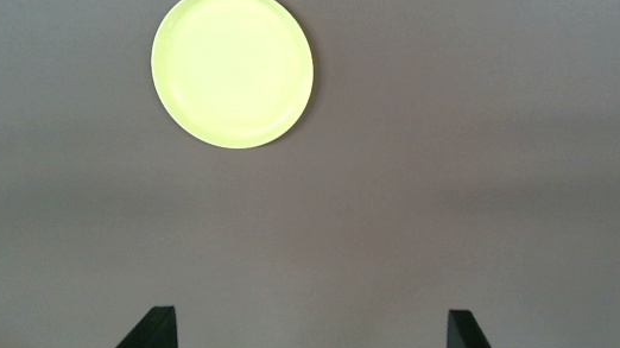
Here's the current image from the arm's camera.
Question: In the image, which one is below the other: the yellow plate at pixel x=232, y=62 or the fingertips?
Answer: In the image, the fingertips are below the yellow plate at pixel x=232, y=62.

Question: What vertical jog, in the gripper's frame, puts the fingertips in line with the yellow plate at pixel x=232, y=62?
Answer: You'd move 123 mm up.

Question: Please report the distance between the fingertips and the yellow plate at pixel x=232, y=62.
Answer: 429 mm away.

